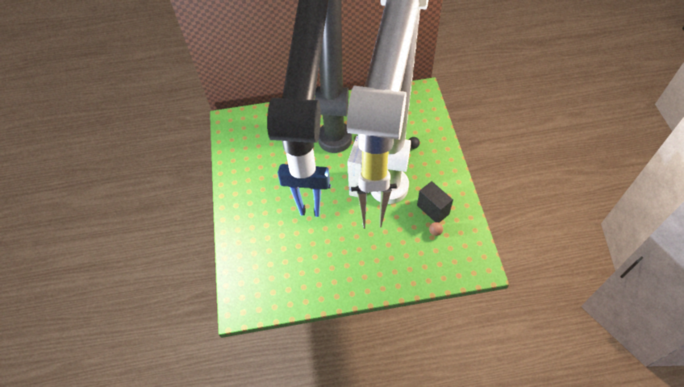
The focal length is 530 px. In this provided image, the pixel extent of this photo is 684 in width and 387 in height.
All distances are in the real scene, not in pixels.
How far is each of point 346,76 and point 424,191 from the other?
1.967 ft

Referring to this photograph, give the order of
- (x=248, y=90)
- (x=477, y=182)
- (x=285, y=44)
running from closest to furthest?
(x=285, y=44) → (x=248, y=90) → (x=477, y=182)

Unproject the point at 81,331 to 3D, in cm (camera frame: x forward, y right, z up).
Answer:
(229.7, -113.1, -59.9)

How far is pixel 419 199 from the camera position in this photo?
5.115 ft

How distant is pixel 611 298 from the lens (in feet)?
6.773

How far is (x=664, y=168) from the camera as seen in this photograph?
1.951m

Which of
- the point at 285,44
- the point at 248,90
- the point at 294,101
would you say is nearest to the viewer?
the point at 294,101

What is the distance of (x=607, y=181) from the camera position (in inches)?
102.24

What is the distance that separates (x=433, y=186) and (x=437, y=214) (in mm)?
80

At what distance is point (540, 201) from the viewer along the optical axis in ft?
8.364

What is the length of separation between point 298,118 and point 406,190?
65.6cm

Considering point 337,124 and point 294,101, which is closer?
point 294,101

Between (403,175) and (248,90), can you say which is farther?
(248,90)

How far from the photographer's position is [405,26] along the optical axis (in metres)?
1.037

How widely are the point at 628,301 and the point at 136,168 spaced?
2.335m

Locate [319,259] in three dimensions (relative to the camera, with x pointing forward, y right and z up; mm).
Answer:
(1519, -66, -188)

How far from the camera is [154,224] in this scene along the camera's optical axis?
8.424 ft

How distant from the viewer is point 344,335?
2242mm

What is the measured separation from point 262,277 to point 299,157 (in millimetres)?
523

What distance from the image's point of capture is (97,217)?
260.2cm

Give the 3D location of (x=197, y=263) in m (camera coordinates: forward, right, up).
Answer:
(2.449, -0.669, -0.322)

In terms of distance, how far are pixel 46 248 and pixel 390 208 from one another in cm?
181.9

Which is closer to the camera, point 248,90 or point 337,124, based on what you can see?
point 337,124
